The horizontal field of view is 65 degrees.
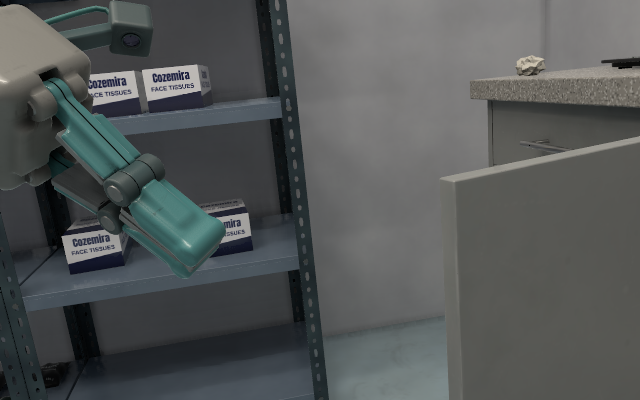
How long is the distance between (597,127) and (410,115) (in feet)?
3.35

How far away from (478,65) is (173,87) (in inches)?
42.12

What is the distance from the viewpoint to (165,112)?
126.7 cm

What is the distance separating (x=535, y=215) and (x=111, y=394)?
4.885 feet

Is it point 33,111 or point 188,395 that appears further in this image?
point 188,395

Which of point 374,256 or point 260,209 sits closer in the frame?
point 260,209

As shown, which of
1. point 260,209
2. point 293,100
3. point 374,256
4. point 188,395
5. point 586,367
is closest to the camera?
point 586,367

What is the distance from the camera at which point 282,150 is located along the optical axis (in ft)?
5.63

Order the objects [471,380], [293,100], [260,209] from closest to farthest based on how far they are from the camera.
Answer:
[471,380]
[293,100]
[260,209]

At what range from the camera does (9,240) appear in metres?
1.63

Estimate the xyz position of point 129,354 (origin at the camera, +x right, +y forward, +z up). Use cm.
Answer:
(-65.9, 174.7, -53.4)

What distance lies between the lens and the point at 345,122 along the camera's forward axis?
5.716 ft

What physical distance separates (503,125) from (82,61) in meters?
0.95

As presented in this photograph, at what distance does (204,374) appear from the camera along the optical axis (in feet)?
5.18

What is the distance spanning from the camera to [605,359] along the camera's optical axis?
0.48 metres

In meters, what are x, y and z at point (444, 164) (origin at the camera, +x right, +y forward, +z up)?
(0.453, 1.840, 0.129)

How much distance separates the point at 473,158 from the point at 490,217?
1.54m

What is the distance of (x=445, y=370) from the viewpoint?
1.62m

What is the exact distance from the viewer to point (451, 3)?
1.72 m

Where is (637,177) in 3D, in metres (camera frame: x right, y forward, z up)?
(0.283, 0.450, 0.020)

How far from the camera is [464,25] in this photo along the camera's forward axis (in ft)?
5.71

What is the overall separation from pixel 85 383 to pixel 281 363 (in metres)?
0.62

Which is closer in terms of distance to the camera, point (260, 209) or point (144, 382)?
point (144, 382)
